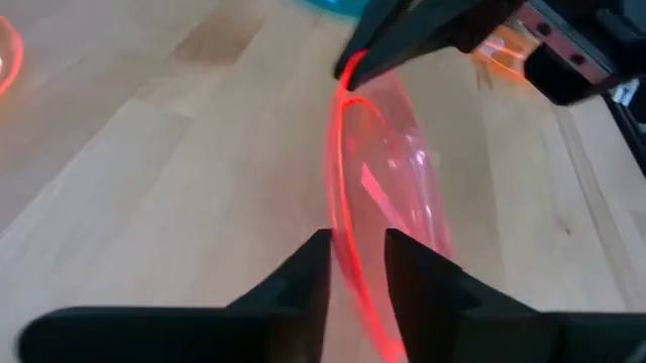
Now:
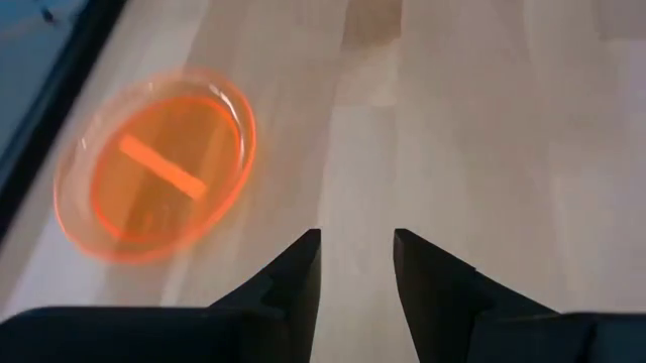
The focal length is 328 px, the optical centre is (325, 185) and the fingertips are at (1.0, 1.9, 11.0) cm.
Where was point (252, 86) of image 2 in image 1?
[47, 48]
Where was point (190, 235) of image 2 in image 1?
out of view
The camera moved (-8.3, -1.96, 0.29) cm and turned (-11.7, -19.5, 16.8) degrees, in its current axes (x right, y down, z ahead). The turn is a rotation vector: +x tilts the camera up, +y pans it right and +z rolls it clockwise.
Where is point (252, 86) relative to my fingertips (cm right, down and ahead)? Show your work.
Same point in image 1: (47, 48)
Lens distortion: small
With the camera's turn undone = (47, 48) rotated by (11.7, 19.5, -16.8) degrees = (156, 65)
Disparity in x = 156 − 252 = -96 px
Pixels from centre = 156 − 325 = -169 px
Depth = (focal length × move right − pixels from centre × move ahead) / disparity = (328 × (-8.3) − (-169) × 0.29) / (-96) = (-2722.4 − (-49.01)) / (-96) = -2673.39 / (-96) = 27.8 cm
Right of the camera = (x − centre x) × depth / focal length = (252 − 325) × 27.8 / 328 = -6.2 cm
Down from the camera = (y − centre y) × depth / focal length = (86 − 185) × 27.8 / 328 = -8.4 cm
Offset = (right, down, depth) − fingertips = (-6.2, -8.4, 27.8) − (1.0, 1.9, 11.0) = (-7.2, -10.3, 16.8) cm
Is that point where the fingertips would close? no
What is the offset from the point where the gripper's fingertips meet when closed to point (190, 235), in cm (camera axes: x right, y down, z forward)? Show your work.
Same point in image 1: out of view, so can't triangulate
Depth ≈ 22.6 cm
Right of the camera = (x − centre x) × depth / focal length = (190 − 325) × 22.6 / 328 = -9.3 cm
Down from the camera = (y − centre y) × depth / focal length = (235 − 185) × 22.6 / 328 = 3.4 cm
Offset = (right, down, depth) − fingertips = (-9.3, 3.4, 22.6) − (1.0, 1.9, 11.0) = (-10.3, 1.5, 11.6) cm
Is that point where the fingertips would close? no
